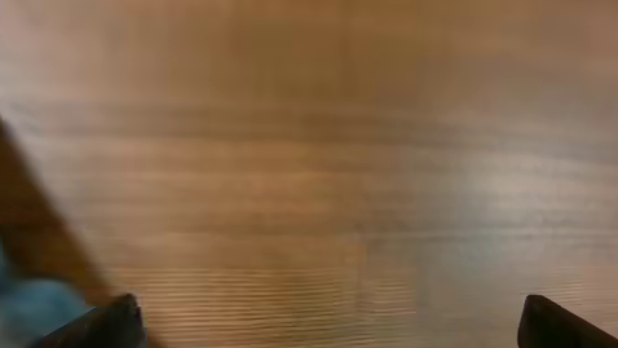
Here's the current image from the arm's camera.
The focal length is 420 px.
What depth does the camera see the spot at (x=427, y=66) at?
Options: 13.6 in | 8.6 in | 21.5 in | 33.9 in
8.6 in
Give the range difference of the spot at (x=521, y=132) relative to the spot at (x=283, y=228).
Options: 0.8 in | 1.4 in | 3.8 in | 2.3 in
1.4 in
Can you estimate how far the spot at (x=148, y=224) is from the spot at (x=283, y=228)?
Options: 1.2 in | 2.4 in
2.4 in
I need the depth offset of the spot at (x=428, y=84) relative to the spot at (x=148, y=224), please.
Options: 1.3 in | 0.6 in | 2.8 in
1.3 in
